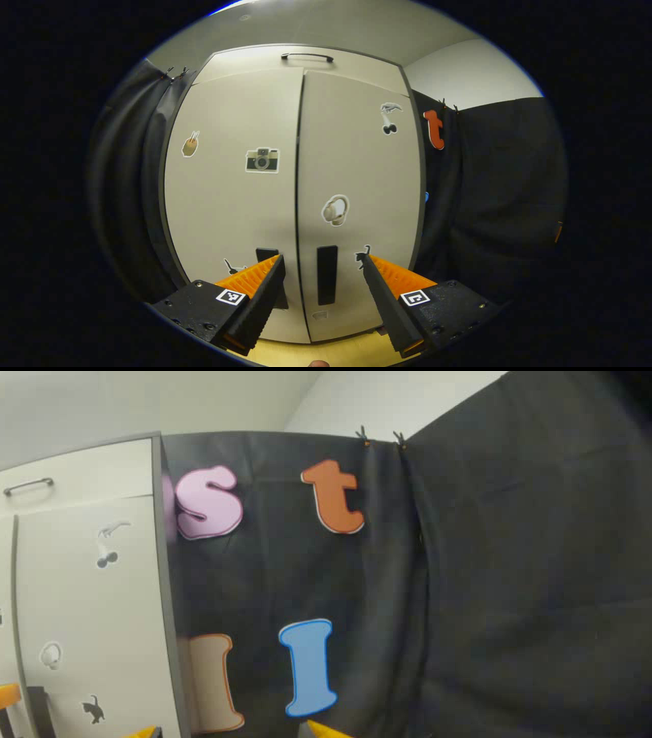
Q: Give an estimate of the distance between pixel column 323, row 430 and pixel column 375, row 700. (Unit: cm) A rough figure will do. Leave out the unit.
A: 171
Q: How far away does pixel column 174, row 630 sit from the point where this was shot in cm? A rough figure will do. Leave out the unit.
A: 41
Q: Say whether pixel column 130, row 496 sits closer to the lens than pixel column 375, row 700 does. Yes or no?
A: Yes
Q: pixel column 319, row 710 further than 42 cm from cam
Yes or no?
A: Yes
